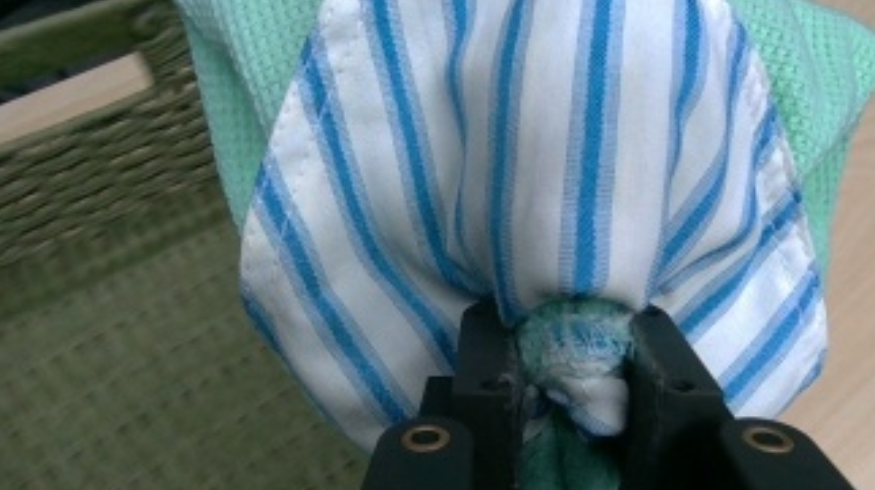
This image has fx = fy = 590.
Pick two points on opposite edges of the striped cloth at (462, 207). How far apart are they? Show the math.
True size: about 9.6 cm
Edge pixels: (245, 225), (796, 180)
Size in pixels = sqrt((796 - 245)^2 + (225 - 180)^2) = 553 px
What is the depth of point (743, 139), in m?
0.094
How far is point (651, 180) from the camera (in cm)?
8.3
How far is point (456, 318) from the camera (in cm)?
10.7
